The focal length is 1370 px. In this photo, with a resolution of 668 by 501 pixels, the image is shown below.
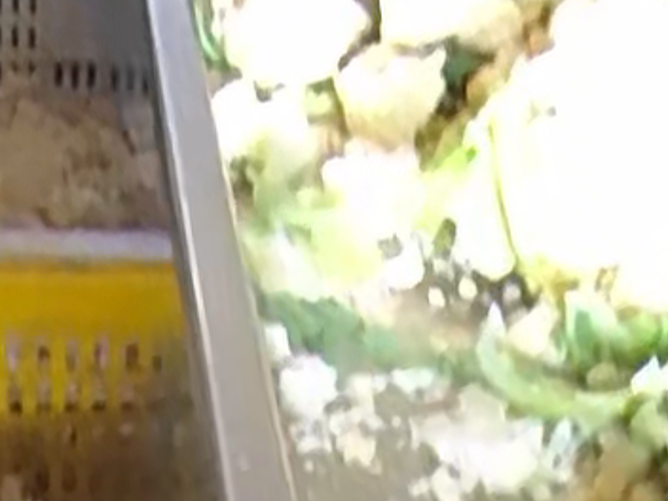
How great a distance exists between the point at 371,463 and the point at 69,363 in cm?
33.1

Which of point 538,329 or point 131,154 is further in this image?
point 131,154

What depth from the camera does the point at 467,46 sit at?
1.974 ft

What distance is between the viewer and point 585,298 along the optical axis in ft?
1.598

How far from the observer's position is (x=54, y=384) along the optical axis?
29.99 inches

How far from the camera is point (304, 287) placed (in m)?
0.519

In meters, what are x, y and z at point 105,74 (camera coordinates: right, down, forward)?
(-0.206, -0.158, 1.221)

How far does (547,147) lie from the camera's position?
0.524 meters

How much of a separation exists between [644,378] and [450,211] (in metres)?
0.116

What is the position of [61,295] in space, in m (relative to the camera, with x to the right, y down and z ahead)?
(-0.146, 0.024, 0.723)

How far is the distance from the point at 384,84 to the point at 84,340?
26.5 centimetres

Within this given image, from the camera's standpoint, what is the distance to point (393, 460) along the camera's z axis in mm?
468

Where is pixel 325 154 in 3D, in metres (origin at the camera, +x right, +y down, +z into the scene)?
(-0.004, -0.039, 0.554)

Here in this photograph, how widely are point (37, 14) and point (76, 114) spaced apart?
0.405ft

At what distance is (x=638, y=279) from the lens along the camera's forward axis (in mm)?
526

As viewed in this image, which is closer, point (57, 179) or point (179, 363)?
point (179, 363)

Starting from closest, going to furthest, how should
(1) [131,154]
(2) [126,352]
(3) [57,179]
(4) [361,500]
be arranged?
(4) [361,500], (2) [126,352], (3) [57,179], (1) [131,154]

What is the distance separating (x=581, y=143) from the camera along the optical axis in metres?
0.527

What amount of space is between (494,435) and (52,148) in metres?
0.583

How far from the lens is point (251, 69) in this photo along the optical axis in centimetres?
57.8

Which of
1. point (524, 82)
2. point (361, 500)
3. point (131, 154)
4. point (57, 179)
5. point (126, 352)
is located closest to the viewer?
point (361, 500)

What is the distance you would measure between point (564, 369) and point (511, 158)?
3.25 inches

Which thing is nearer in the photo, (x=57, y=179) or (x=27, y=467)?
(x=27, y=467)
